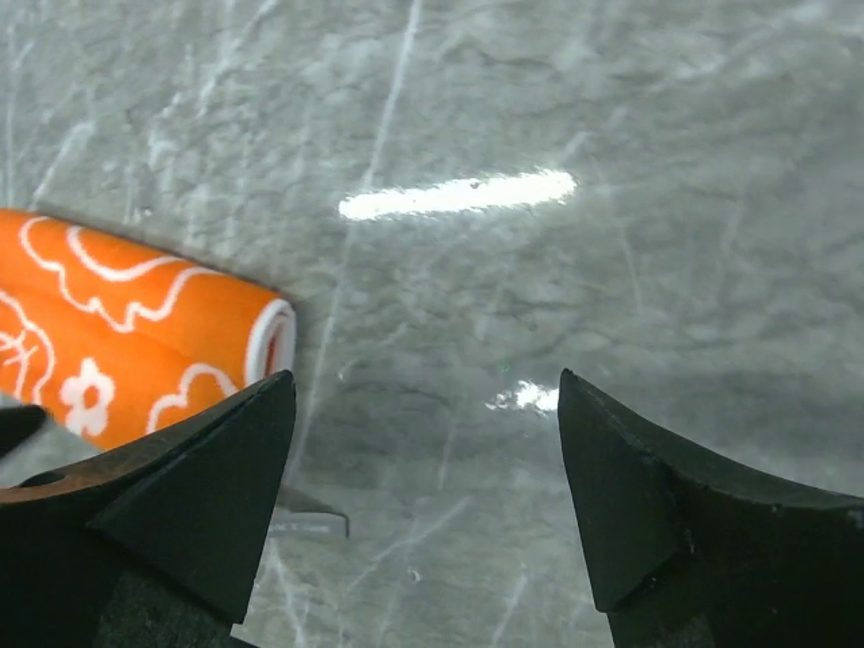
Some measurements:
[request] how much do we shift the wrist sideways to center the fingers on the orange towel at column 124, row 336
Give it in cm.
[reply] My estimate is 17.6 cm to the left.
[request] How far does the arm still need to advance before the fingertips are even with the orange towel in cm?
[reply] About 10.2 cm, forward only.
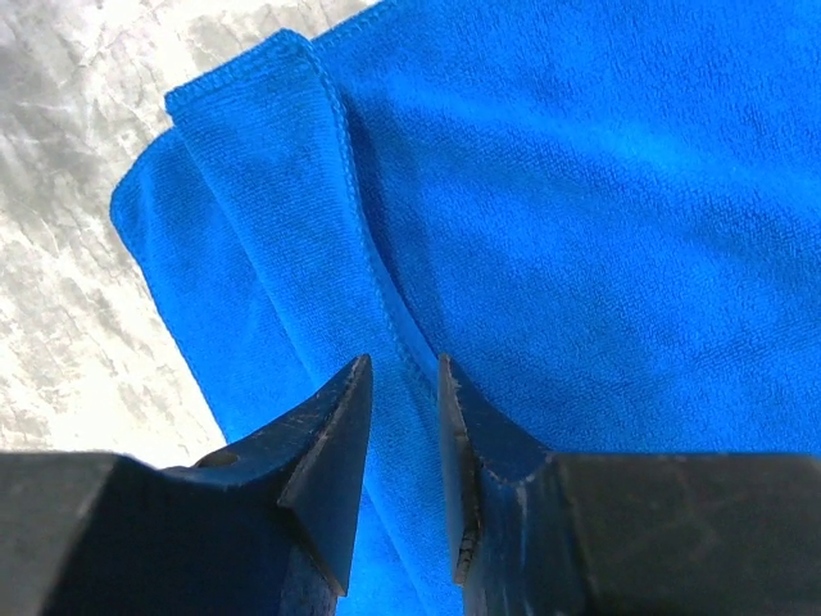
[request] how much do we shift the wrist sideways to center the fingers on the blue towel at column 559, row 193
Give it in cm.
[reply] My estimate is 4.7 cm to the right.
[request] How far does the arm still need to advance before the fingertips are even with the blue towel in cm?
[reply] About 4.1 cm, forward only.
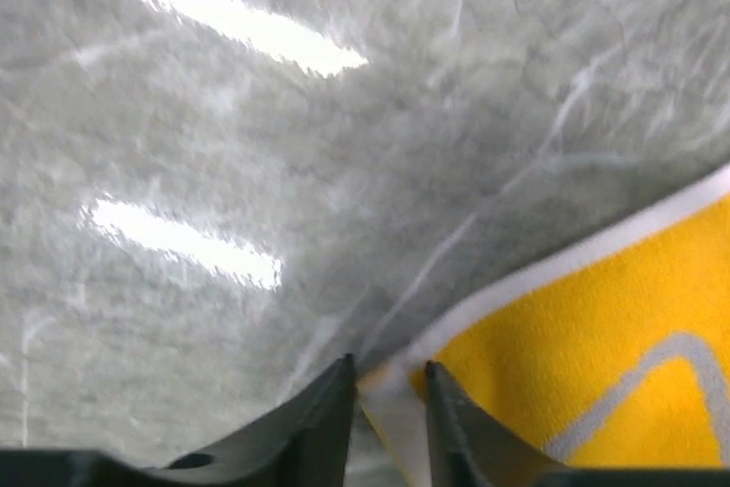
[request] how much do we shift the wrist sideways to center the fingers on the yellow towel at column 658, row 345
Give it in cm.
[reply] My estimate is 8.0 cm to the right.
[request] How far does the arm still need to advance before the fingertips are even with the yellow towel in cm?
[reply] About 0.6 cm, forward only.
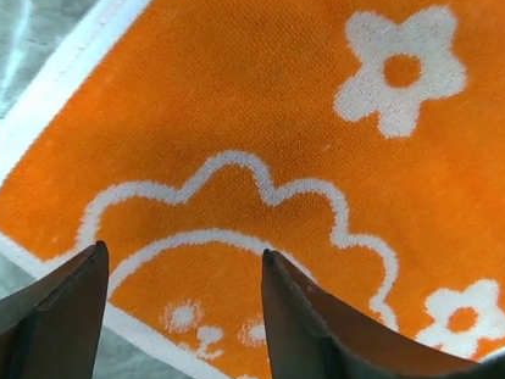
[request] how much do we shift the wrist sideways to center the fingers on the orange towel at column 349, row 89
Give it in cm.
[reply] My estimate is 5.9 cm to the right.
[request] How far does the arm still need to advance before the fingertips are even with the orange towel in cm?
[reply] About 6.4 cm, forward only.
